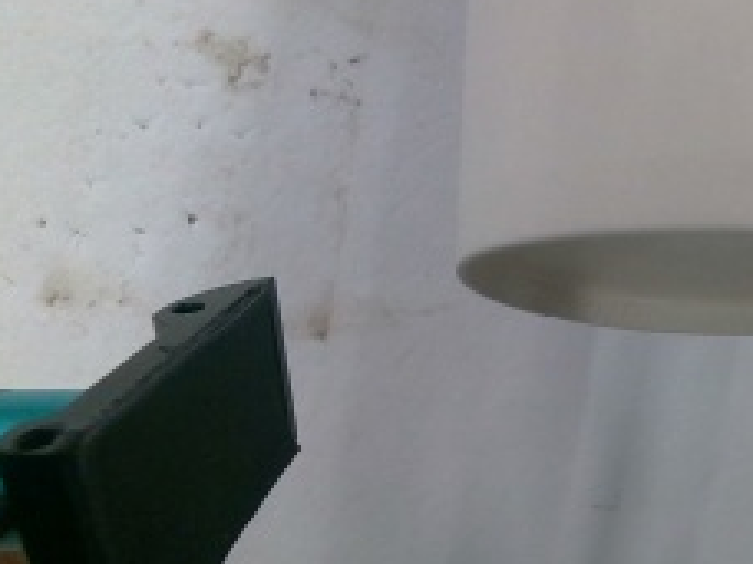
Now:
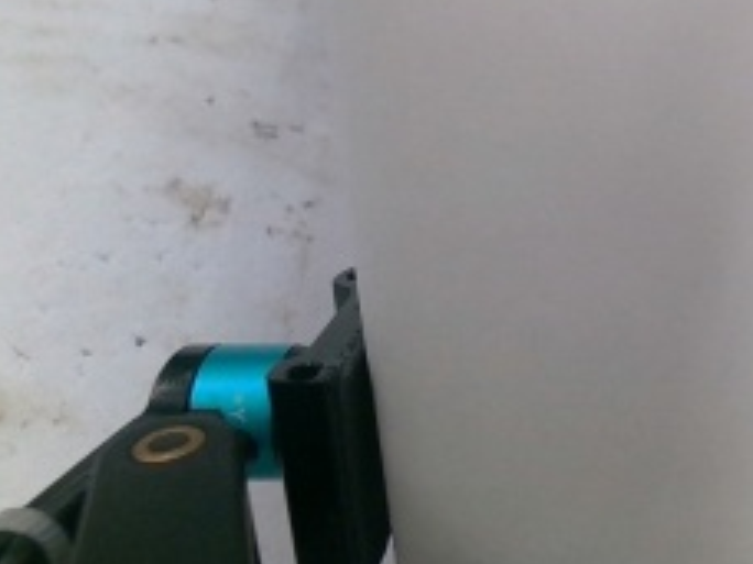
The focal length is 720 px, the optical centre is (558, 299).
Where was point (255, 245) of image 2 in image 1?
[300, 110]
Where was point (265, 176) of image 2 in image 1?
[304, 26]
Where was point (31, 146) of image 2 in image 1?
out of view
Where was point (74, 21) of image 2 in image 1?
out of view
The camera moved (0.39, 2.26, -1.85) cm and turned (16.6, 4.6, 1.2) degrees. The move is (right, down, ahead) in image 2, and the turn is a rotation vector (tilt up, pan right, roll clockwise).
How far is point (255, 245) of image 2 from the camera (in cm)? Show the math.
Match in image 1: (300, 110)
Lens distortion: small
With the camera's turn undone = (300, 110) rotated by (-16.6, -4.6, -1.2) degrees = (240, 326)
Disparity in y = 326 − 245 = 81 px
Pixels from centre = 326 − 299 = 27 px
Depth = (focal length × move down − pixels from centre × move ahead) / disparity = (720 × 2.26 − 27 × (-1.85)) / 81 = (1627.2 − (-49.95)) / 81 = 1677.15 / 81 = 20.7 cm
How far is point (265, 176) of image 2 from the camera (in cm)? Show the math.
Match in image 1: (304, 26)
Lens distortion: small
With the camera's turn undone = (304, 26) rotated by (-16.6, -4.6, -1.2) degrees = (252, 248)
Disparity in y = 248 − 176 = 72 px
Pixels from centre = 248 − 299 = -51 px
Depth = (focal length × move down − pixels from centre × move ahead) / disparity = (720 × 2.26 − (-51) × (-1.85)) / 72 = (1627.2 − 94.35) / 72 = 1532.85 / 72 = 21.3 cm
